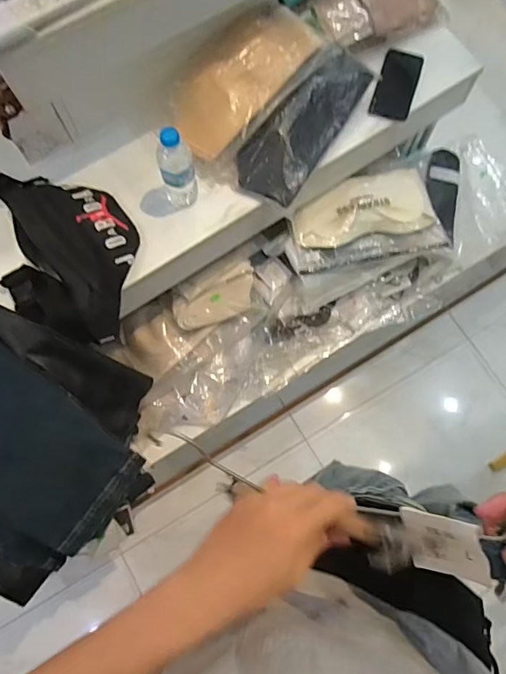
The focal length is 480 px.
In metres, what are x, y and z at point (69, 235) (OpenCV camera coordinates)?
(-0.324, -0.178, 0.872)

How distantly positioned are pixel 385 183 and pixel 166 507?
3.277 ft

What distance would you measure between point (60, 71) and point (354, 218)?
0.614m

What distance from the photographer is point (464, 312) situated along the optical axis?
4.786 feet

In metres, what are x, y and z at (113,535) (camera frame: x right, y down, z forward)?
(-0.289, 0.413, 0.990)

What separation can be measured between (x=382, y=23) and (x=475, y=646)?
1058 millimetres

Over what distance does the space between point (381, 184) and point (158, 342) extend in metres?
0.611

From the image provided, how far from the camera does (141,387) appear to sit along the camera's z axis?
0.985 metres

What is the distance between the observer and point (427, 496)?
0.670 metres

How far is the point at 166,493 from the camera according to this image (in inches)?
52.21

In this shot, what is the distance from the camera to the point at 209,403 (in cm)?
110.8

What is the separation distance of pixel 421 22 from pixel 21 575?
1323 mm

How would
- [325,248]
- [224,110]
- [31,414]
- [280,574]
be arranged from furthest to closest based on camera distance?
[325,248] → [224,110] → [31,414] → [280,574]

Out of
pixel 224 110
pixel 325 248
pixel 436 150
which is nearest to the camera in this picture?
pixel 224 110

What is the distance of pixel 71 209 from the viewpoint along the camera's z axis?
34.14 inches

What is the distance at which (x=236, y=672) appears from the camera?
0.343m

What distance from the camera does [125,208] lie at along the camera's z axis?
0.929m

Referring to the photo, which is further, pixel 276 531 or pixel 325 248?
pixel 325 248

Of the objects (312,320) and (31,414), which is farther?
(312,320)

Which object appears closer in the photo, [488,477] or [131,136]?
[131,136]

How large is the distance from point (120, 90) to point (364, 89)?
1.530 feet

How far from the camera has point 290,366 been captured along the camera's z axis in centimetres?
112.2

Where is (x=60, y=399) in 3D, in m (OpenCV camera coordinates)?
(-0.340, 0.112, 0.862)
